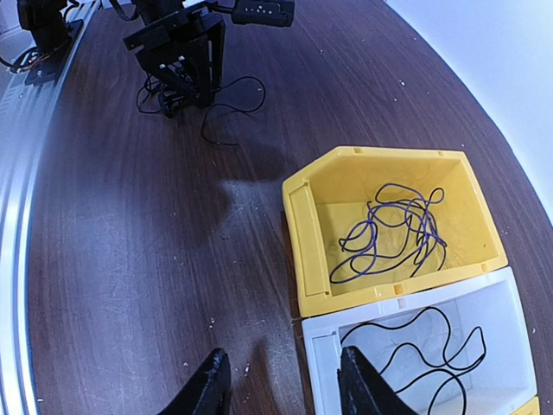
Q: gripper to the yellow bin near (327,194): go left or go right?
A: right
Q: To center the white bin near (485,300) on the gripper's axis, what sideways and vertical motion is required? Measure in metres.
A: right: 0.185 meters, down: 0.078 meters
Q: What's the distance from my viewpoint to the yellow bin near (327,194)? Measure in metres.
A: 0.273 meters
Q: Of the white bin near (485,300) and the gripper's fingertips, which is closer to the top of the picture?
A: the white bin near (485,300)
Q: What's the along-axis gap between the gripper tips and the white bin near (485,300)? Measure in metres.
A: 0.099 meters
